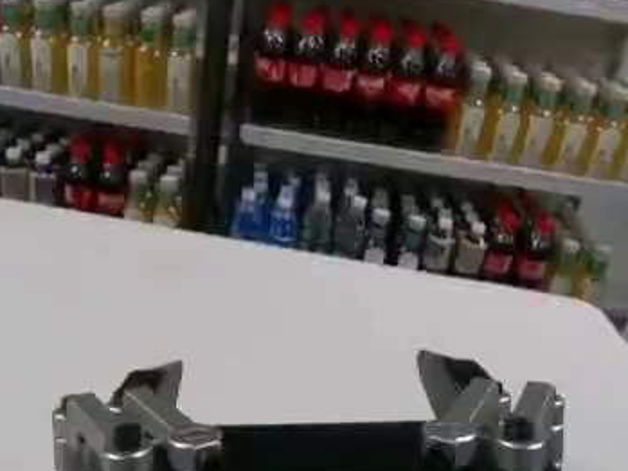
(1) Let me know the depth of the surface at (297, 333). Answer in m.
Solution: About 0.46 m
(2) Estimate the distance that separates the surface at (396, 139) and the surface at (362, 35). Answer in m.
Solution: About 0.23 m
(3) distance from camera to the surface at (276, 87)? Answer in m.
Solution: About 1.26 m
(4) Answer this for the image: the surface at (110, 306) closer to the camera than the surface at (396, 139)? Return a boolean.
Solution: True
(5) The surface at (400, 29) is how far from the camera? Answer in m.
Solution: About 1.29 m
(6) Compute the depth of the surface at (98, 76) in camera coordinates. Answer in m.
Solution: About 1.25 m
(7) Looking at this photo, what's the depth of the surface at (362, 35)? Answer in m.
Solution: About 1.26 m
